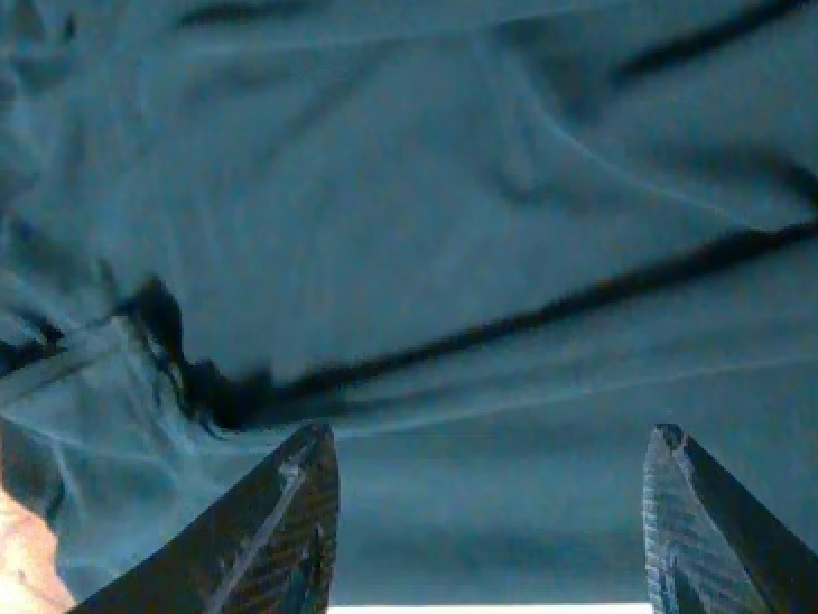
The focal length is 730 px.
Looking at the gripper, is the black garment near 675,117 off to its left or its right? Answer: My answer: right.
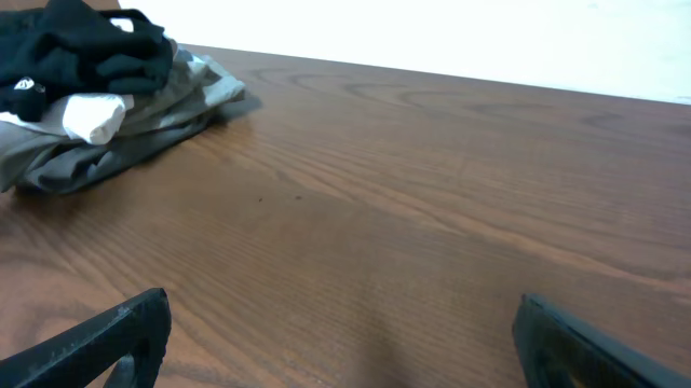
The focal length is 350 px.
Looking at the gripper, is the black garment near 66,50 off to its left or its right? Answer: My answer: left.
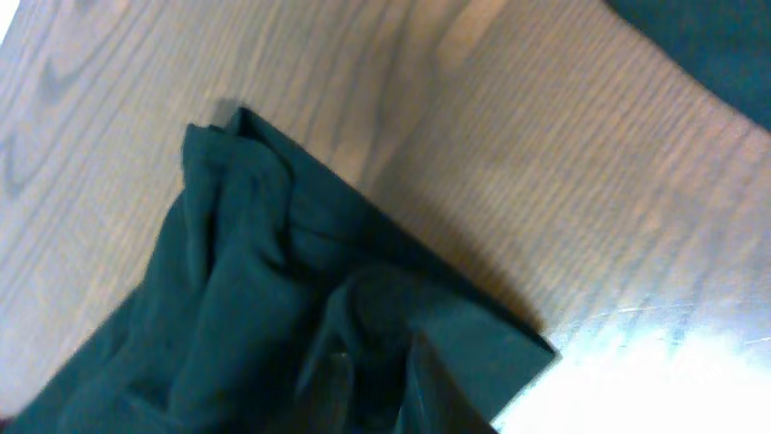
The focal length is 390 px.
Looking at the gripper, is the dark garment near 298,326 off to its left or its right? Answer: My answer: left.
